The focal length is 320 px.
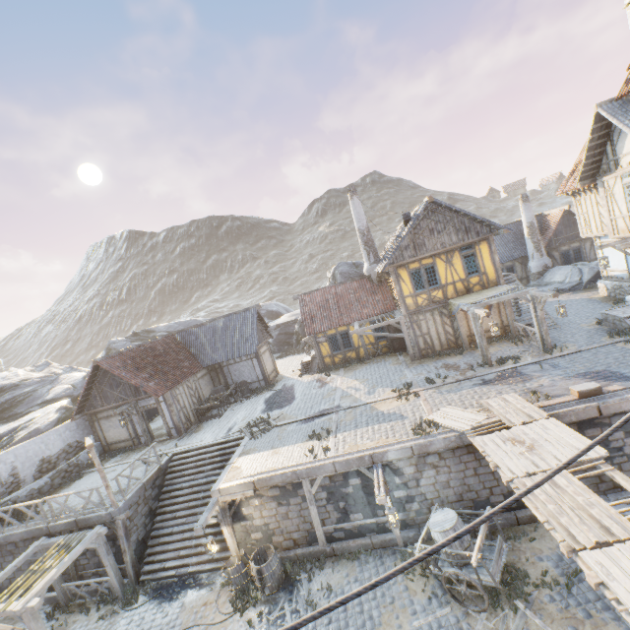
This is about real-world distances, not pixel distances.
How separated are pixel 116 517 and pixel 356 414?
434 inches

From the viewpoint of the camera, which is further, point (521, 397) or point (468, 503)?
point (521, 397)

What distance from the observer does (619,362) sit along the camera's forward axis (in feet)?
39.6

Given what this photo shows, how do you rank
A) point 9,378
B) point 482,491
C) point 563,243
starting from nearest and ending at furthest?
point 482,491, point 563,243, point 9,378

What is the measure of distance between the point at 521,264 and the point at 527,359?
56.0 ft

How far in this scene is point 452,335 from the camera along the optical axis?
18797 millimetres

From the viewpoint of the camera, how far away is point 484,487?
35.6ft

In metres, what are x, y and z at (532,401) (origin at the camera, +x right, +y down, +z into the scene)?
(7.87, 3.12, 11.41)

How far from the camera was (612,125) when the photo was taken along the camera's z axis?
14.1 m

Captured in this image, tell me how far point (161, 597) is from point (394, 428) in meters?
11.1

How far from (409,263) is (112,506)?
60.7ft

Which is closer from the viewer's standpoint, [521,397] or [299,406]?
[521,397]

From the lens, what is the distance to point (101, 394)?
19062mm

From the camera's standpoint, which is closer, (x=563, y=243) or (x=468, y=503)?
(x=468, y=503)

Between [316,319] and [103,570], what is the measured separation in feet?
55.6

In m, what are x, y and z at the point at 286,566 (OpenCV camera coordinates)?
(-1.02, 9.13, 11.44)

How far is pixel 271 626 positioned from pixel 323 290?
1859cm

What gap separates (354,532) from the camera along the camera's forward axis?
1157 cm

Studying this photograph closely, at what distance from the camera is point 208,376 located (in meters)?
23.7

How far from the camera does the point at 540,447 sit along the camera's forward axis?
868 cm

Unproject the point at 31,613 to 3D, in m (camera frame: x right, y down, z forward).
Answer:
(-8.79, 9.28, 9.79)

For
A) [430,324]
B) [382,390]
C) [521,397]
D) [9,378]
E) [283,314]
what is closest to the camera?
[521,397]

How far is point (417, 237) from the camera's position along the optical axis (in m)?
17.9
